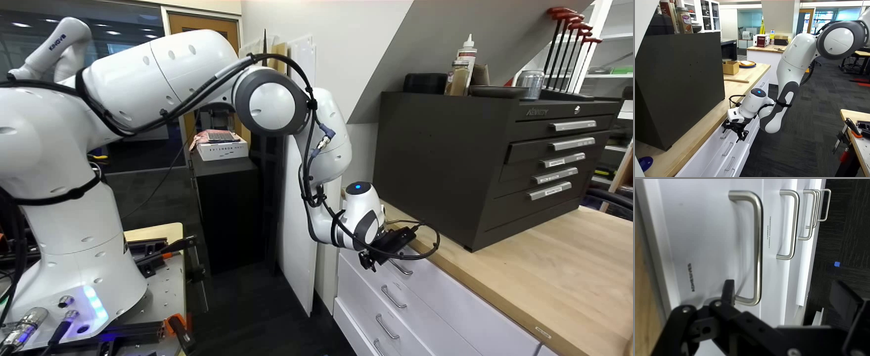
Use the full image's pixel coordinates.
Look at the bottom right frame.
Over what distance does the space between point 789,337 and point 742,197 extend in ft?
0.368

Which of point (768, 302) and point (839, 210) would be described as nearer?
point (768, 302)

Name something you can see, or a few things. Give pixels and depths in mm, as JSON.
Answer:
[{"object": "top drawer", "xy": [702, 240], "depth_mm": 128}]

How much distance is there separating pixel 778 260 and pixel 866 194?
2.107ft

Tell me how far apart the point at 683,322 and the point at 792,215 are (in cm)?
30.7

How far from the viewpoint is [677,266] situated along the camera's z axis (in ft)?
0.364

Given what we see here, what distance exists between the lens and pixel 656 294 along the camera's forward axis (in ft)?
0.330

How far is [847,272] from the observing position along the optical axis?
86.6cm

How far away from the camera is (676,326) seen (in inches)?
3.61

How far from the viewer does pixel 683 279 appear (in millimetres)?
117

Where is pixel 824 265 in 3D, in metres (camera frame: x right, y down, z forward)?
(0.359, -0.009, 0.902)

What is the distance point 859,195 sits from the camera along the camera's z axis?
0.744m

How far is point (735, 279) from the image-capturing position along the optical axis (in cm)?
18.4

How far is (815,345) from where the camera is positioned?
84 mm

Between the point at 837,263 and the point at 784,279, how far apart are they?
592 millimetres

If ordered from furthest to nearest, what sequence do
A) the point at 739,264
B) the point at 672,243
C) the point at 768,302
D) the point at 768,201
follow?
the point at 768,302
the point at 768,201
the point at 739,264
the point at 672,243

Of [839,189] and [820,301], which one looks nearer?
[839,189]

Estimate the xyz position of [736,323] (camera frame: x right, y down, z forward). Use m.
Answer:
(-0.008, 0.028, 0.089)
